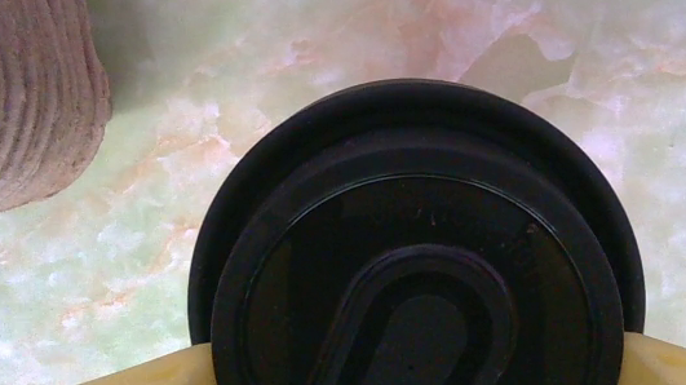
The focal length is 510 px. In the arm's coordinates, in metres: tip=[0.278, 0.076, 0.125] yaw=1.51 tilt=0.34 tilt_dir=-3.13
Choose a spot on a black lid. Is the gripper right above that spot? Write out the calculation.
Black lid: pixel (417, 297)
Going straight down, the gripper lands at: (417, 365)
Error right in the image ≈ 0.001 m
Error up in the image ≈ 0.017 m
Image right, in the arm's axes = (cos(yaw), sin(yaw)) = (cos(1.51), sin(1.51)) = (0.061, 0.998)
Image up, in the arm's axes = (-sin(yaw), cos(yaw)) = (-0.998, 0.061)
Move = error right × image right + error up × image up = 0.001 × (0.061, 0.998) + 0.017 × (-0.998, 0.061) = (-0.017, 0.002) m
Goal = tip + move = (0.278, 0.076) + (-0.017, 0.002) = (0.261, 0.078) m
Length of the move = √((-0.017)² + 0.002²) = 0.017 m
Lined up (within 0.02 m)? 0.017 < 0.02, so yes
